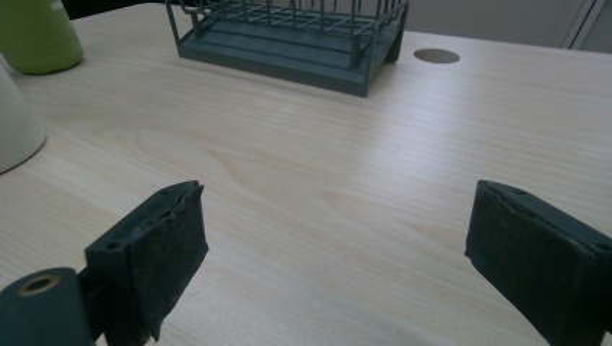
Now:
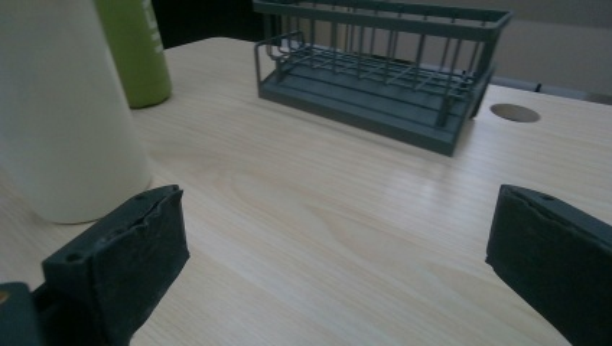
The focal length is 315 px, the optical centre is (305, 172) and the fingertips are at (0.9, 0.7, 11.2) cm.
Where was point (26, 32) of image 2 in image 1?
out of view
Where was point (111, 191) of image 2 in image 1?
out of view
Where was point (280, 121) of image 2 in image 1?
[198, 77]
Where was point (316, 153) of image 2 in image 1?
[229, 103]
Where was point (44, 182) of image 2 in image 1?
out of view
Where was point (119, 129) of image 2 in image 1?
out of view
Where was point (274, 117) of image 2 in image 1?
[193, 74]
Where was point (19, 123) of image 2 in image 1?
out of view
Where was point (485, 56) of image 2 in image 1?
out of view
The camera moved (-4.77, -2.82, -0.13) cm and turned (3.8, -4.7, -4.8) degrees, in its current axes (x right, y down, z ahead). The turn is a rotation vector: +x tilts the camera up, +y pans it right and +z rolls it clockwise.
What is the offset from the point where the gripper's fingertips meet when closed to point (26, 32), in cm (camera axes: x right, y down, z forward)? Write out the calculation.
In image 1: out of view, so can't triangulate
Depth by eye: about 14.5 cm
Right of the camera = (x - centre x) * depth / focal length = (26 - 305) * 14.5 / 315 = -12.8 cm
Down from the camera = (y - centre y) * depth / focal length = (32 - 172) * 14.5 / 315 = -6.4 cm
From the fingertips = (right, down, depth) - fingertips = (-12.8, -6.4, 14.5) - (0.9, 0.7, 11.2) = (-13.7, -7.1, 3.3) cm
Would the fingertips close on that exact spot? no
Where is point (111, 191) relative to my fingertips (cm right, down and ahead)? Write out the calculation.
In image 1: out of view, so can't triangulate
Depth by eye: about 20.8 cm
Right of the camera = (x - centre x) * depth / focal length = (111 - 305) * 20.8 / 315 = -12.8 cm
Down from the camera = (y - centre y) * depth / focal length = (191 - 172) * 20.8 / 315 = 1.3 cm
From the fingertips = (right, down, depth) - fingertips = (-12.8, 1.3, 20.8) - (0.9, 0.7, 11.2) = (-13.7, 0.6, 9.6) cm
Would the fingertips close on that exact spot? no
